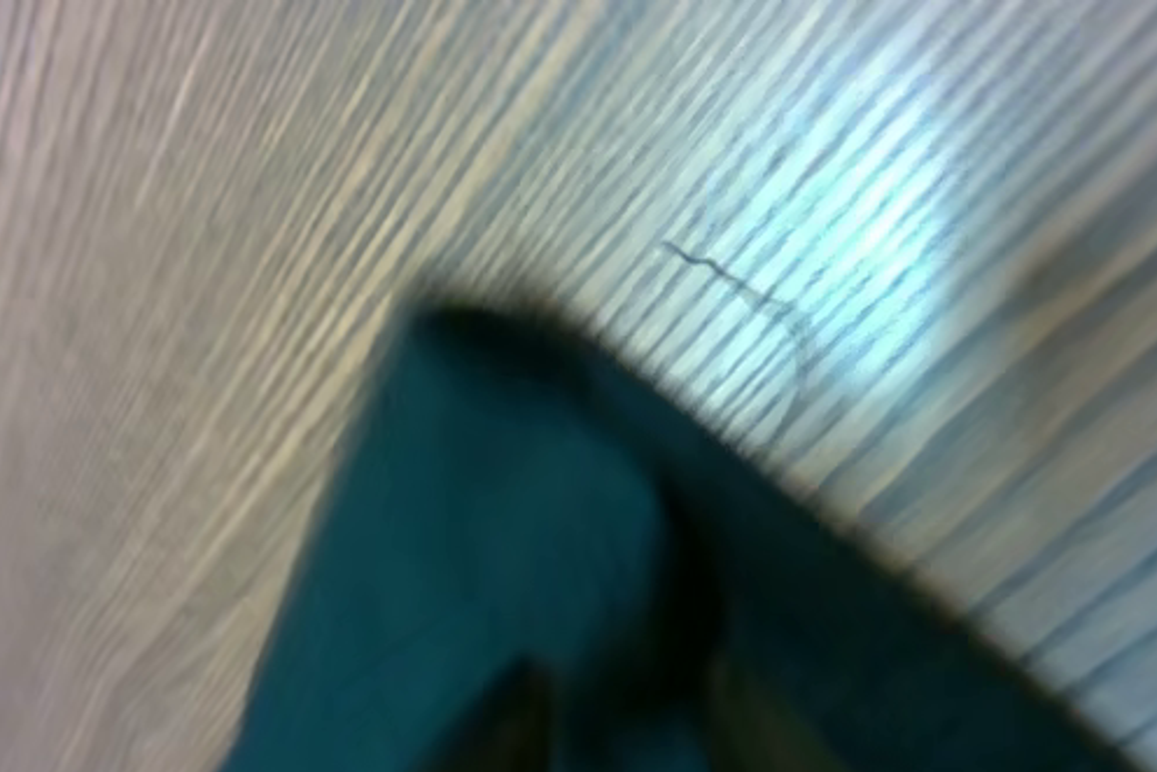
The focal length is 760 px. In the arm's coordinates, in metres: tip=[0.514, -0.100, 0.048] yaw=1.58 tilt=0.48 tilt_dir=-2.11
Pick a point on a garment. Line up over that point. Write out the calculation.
Garment: at (551, 532)
Going straight down, the gripper lands at: (737, 558)
Offset right in the image ~ -0.039 m
Offset up in the image ~ -0.001 m
Image right, in the arm's axes = (cos(yaw), sin(yaw)) = (cos(1.58), sin(1.58)) = (-0.009, 1.000)
Image up, in the arm's axes = (-sin(yaw), cos(yaw)) = (-1.000, -0.009)
Move = offset right * image right + offset up * image up = -0.039 * (-0.009, 1.000) + (-0.001) * (-1.000, -0.009) = (0.001, -0.039) m
Goal = tip + move = (0.514, -0.100) + (0.001, -0.039) = (0.515, -0.139) m
Length of the move = sqrt(0.001**2 + (-0.039)**2) = 0.039 m
Already lined up (within 0.02 m)? 0.039 >= 0.02, so no
